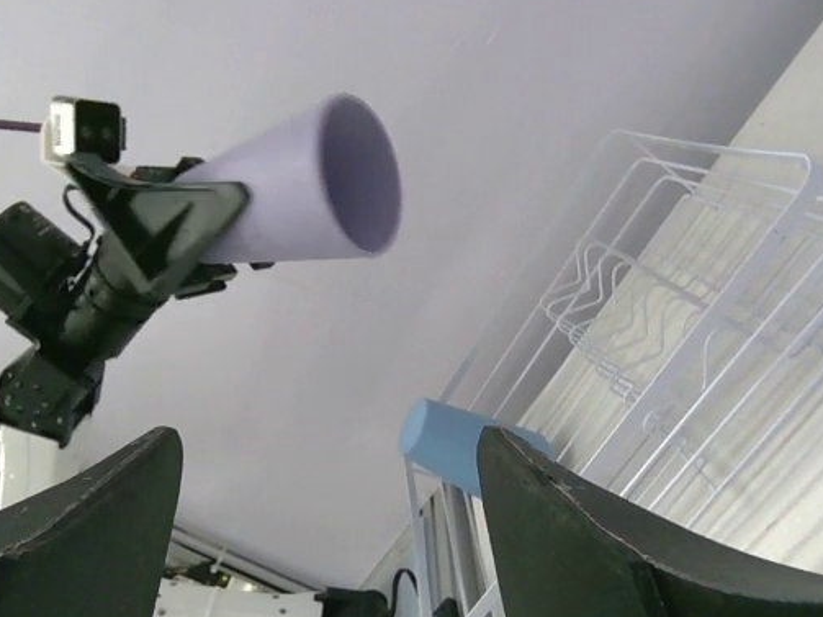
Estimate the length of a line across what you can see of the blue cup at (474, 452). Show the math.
Actual span ~ 7.2 cm
Edges: (463, 489), (485, 417)
Span in pixels = sqrt((485 - 463)**2 + (489 - 417)**2) = 75 px
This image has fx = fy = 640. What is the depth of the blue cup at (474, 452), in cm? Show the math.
Depth = focal length * actual span / span in pixels = 640 * 7.2 / 75 = 61.4 cm
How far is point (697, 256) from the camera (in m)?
0.59
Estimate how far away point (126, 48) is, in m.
0.69
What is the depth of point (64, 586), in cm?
8.4
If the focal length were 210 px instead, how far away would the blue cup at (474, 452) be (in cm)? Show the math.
Depth = focal length * actual span / span in pixels = 210 * 7.2 / 75 = 20.2 cm
